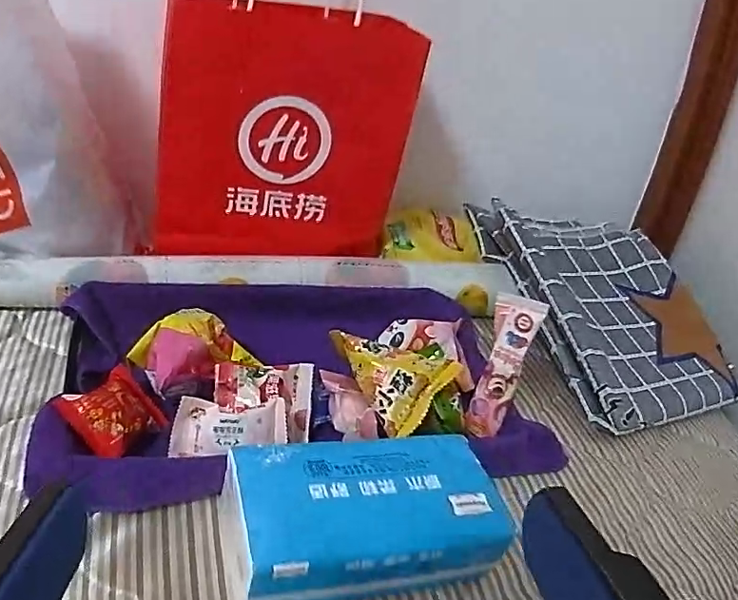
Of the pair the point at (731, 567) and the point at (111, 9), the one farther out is the point at (111, 9).
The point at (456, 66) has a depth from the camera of 24.9 inches.
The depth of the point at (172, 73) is 17.8 inches.
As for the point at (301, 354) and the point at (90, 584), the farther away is the point at (301, 354).
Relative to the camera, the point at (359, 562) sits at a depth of 11.0 inches.
